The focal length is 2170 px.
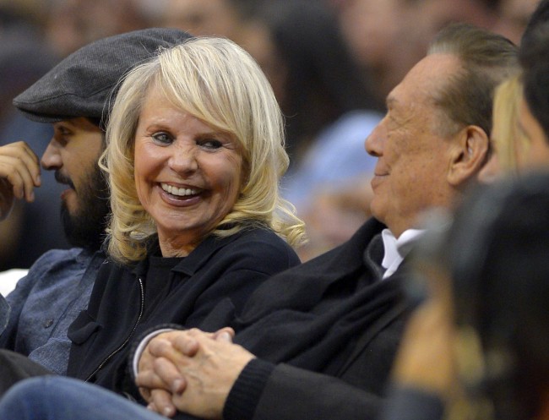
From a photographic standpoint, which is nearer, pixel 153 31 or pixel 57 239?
pixel 153 31

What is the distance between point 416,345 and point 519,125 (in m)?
1.08

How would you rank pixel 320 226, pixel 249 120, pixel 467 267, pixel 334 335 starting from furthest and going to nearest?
pixel 320 226 → pixel 249 120 → pixel 334 335 → pixel 467 267

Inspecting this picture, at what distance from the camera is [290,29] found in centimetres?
864

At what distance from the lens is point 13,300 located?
641 cm

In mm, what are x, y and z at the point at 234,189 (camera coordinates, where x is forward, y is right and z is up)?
(5566, -103, 52)

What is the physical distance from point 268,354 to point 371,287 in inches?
10.4

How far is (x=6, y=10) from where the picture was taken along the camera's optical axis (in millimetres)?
13102

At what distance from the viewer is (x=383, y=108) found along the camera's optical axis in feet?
27.4

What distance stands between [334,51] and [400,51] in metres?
0.58

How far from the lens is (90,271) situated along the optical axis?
632cm

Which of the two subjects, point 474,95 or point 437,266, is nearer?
point 437,266

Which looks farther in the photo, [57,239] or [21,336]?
[57,239]

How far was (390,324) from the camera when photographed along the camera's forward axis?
435 cm

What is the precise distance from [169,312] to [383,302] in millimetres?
956

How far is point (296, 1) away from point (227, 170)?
3748 mm

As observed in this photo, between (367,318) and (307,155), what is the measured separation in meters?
3.72

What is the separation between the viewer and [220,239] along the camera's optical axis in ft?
18.0

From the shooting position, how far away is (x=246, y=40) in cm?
896

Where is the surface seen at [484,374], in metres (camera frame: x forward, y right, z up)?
(2.39, 0.23, -0.18)

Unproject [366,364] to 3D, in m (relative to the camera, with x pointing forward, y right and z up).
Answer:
(4.29, 0.18, -0.31)

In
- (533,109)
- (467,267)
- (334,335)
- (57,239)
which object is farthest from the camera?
(57,239)

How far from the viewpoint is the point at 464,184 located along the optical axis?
15.2ft
